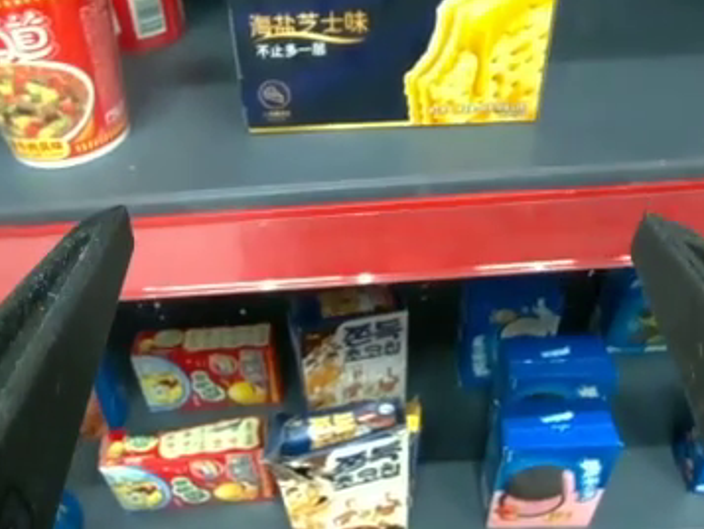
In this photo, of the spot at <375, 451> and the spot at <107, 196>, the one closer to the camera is the spot at <107, 196>.
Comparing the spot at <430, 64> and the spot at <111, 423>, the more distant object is the spot at <111, 423>.
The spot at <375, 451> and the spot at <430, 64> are 30.4 cm apart.
